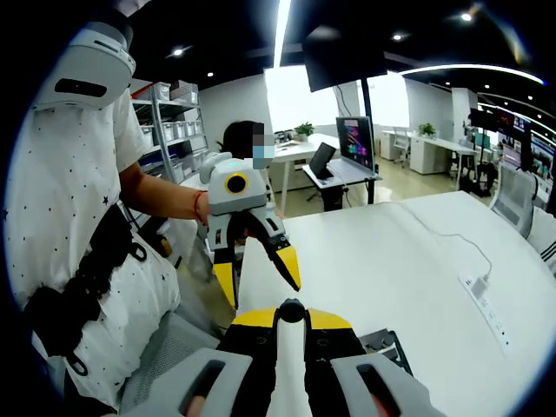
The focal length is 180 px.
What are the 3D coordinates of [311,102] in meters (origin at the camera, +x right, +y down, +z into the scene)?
(0.564, -2.704, 3.561)

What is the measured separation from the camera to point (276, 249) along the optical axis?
20.9 cm

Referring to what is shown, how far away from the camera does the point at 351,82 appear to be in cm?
325.5

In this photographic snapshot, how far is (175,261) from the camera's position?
1.60m

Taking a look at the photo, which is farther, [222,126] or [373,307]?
[222,126]

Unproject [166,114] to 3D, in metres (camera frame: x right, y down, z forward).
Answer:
(-1.801, -1.593, 1.984)

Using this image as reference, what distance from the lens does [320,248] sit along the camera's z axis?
0.54 m

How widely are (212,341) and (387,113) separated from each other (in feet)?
16.49

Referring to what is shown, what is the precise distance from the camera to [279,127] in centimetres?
380.7

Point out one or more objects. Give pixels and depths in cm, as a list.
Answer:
- dark rubber stopper [292,310]: 11.2 cm

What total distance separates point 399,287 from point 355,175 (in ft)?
1.66

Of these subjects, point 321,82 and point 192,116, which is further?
point 192,116

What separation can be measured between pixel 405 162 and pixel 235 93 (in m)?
4.12

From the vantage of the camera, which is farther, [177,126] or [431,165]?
[431,165]

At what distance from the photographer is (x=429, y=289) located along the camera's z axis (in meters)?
0.33

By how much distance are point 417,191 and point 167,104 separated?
3.66 metres

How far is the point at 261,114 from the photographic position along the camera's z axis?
11.898ft

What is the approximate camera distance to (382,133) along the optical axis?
141.27 inches
